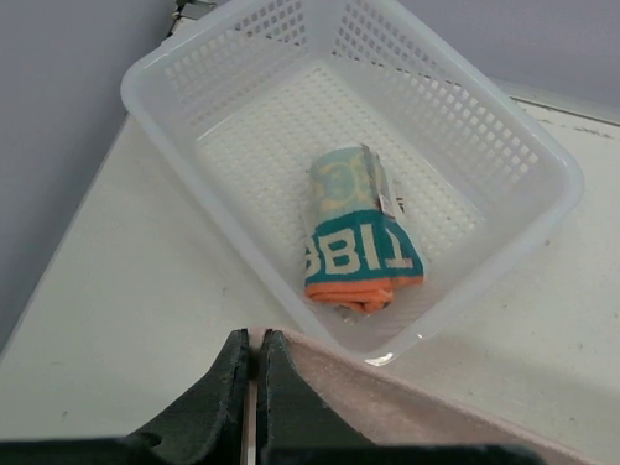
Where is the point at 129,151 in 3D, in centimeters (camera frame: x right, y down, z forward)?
(-19.9, -8.9, 52.5)

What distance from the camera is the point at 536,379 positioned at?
43.7 centimetres

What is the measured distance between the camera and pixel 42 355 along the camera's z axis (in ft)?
1.440

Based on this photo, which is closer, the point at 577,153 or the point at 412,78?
the point at 412,78

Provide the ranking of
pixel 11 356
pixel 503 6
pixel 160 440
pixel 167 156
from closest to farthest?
pixel 160 440 < pixel 167 156 < pixel 11 356 < pixel 503 6

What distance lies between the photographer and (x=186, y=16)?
0.618m

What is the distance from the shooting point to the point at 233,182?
20.05 inches

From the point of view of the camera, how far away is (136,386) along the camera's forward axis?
16.89 inches

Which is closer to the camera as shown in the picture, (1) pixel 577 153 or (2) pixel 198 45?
(2) pixel 198 45

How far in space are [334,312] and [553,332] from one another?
0.205 meters

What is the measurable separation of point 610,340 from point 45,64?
0.581 m

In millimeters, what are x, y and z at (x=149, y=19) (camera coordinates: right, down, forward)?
(-195, -258, 585)

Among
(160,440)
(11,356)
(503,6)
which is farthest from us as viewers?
(503,6)

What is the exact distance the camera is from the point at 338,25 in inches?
20.91

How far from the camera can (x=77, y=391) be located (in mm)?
426

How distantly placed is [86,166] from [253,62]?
0.214 m

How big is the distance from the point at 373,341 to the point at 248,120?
0.904ft

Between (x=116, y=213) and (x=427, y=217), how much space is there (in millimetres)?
321

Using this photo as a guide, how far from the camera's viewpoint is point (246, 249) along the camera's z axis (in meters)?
0.377

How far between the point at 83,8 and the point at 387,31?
0.978ft

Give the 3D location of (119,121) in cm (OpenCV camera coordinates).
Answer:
(-22.3, -12.9, 56.0)

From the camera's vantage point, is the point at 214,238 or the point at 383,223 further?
the point at 214,238

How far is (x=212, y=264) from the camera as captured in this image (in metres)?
0.476
